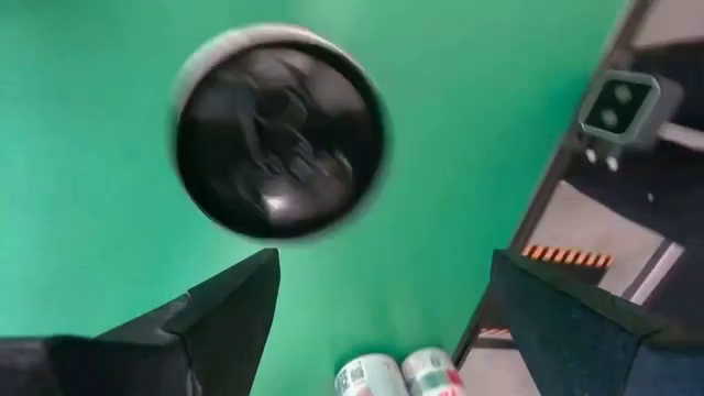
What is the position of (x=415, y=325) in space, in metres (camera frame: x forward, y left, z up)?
(0.344, -0.058, -0.119)

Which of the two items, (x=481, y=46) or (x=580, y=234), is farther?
(x=580, y=234)

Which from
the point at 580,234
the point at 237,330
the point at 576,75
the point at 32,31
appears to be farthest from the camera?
the point at 580,234

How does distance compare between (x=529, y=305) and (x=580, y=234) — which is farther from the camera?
(x=580, y=234)

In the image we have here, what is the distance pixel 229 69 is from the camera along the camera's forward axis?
0.696 ft

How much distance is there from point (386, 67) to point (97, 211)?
0.212 meters

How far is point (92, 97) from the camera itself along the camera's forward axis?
0.668 ft

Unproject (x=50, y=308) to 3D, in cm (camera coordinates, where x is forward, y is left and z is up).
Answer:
(25.1, 21.8, -7.6)

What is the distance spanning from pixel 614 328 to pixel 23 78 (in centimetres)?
27.7

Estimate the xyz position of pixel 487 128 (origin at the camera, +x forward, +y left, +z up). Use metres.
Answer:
(0.272, -0.102, 0.056)

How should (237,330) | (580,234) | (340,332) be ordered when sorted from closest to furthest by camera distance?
(237,330) → (340,332) → (580,234)

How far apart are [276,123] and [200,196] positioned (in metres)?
0.073

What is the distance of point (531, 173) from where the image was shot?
29.9 centimetres

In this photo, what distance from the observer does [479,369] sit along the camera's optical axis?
397mm

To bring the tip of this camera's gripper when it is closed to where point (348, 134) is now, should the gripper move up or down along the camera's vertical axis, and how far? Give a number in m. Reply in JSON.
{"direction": "up", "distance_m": 0.065}

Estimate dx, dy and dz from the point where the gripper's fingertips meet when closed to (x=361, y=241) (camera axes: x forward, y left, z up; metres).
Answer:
(0.179, 0.005, -0.013)

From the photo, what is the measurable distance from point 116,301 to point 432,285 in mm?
257

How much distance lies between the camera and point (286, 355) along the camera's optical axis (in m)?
0.323

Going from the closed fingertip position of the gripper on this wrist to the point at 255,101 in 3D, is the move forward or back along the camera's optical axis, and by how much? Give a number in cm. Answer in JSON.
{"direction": "forward", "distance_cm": 11.2}

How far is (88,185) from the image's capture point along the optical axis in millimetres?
223

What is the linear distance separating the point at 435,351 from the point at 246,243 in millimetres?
226

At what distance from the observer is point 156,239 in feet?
0.814

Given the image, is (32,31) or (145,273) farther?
(145,273)

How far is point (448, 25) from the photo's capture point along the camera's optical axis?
23.3cm

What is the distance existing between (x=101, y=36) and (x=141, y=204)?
0.101 m

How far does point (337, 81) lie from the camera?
229mm

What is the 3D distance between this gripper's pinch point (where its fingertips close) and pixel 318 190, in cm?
15.3
